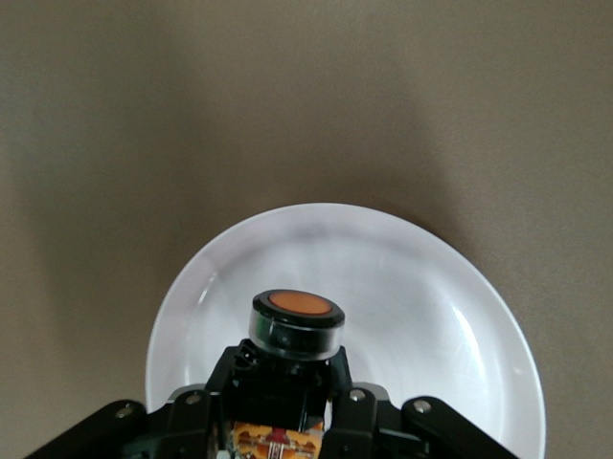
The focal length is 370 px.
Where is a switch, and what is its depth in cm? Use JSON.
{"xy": [294, 322], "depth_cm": 12.8}
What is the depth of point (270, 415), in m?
0.127
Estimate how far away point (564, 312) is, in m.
0.162
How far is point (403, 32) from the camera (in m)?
0.177
